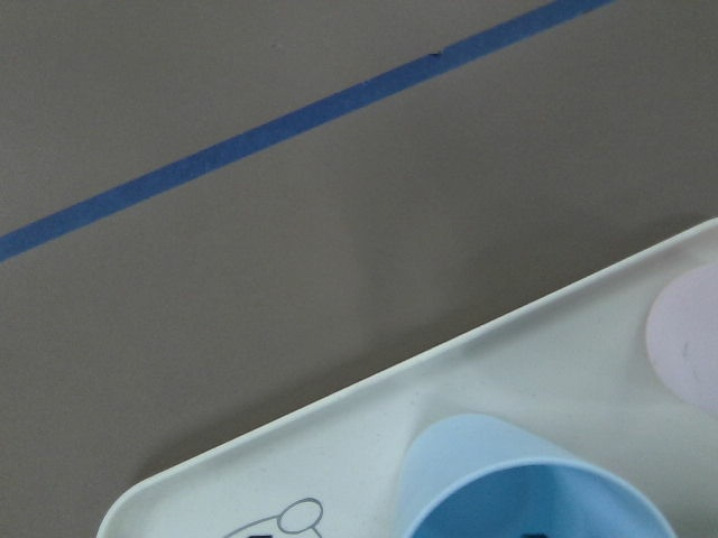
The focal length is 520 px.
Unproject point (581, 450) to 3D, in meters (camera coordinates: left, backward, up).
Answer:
(-0.090, -0.211, -0.072)

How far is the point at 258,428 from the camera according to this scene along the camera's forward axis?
20.4 centimetres

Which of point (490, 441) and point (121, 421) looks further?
point (121, 421)

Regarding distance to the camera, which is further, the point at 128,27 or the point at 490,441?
the point at 128,27

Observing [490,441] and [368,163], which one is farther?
[368,163]

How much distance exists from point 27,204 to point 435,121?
174 mm

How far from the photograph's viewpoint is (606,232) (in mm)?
216

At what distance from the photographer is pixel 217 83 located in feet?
0.714

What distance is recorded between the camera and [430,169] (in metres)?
0.217

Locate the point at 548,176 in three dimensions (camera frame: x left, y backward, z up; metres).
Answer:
(-0.078, -0.216, 0.040)

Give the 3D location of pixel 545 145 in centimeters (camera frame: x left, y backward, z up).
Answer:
(-7.7, -21.7, 5.3)

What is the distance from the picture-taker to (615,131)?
0.711ft

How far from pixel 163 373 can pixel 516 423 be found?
0.479ft

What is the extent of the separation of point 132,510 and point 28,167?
147 millimetres

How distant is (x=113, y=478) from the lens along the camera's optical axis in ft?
0.701

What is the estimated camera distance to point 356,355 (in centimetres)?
21.5

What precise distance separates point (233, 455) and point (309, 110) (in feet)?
0.474

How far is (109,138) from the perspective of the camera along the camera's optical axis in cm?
21.7

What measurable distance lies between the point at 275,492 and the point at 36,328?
0.392ft

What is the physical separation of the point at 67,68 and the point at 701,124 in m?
0.266

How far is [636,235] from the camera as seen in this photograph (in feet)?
0.707
